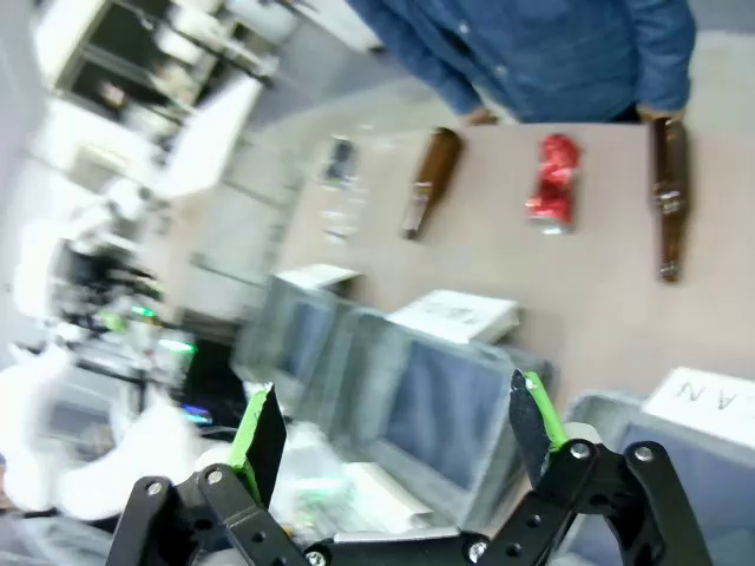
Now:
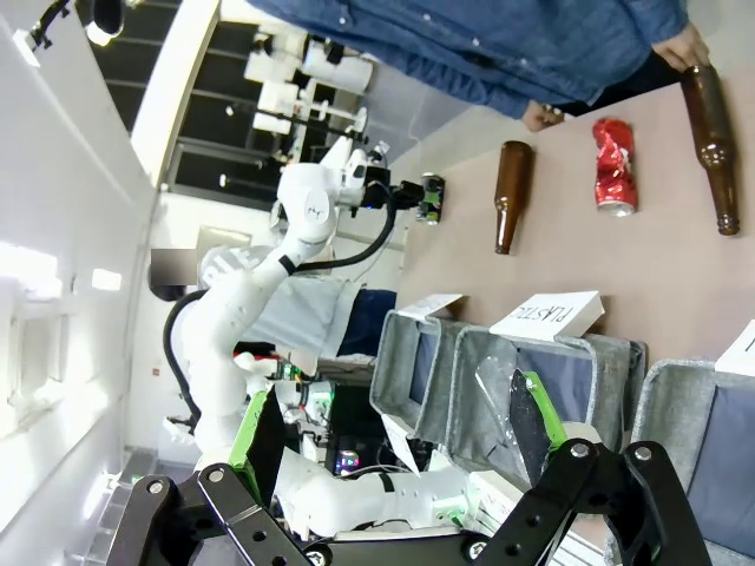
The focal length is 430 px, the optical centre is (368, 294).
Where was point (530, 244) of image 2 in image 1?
[442, 236]
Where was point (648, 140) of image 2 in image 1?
[597, 169]
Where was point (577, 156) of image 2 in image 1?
[513, 162]
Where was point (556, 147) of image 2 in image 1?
[491, 148]
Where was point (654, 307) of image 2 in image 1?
[571, 330]
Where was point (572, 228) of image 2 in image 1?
[494, 231]
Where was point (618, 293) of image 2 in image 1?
[536, 309]
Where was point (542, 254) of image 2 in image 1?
[454, 249]
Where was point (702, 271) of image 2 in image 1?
[629, 308]
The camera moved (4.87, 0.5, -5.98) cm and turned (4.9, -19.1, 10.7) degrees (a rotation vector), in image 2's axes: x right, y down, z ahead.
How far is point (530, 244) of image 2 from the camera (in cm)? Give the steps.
In image 1: (442, 236)
Lens distortion: too large to triangulate
Estimated depth: about 62.6 cm
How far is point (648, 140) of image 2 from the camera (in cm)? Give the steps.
In image 1: (597, 169)
Lens distortion: too large to triangulate
Estimated depth: about 42.1 cm
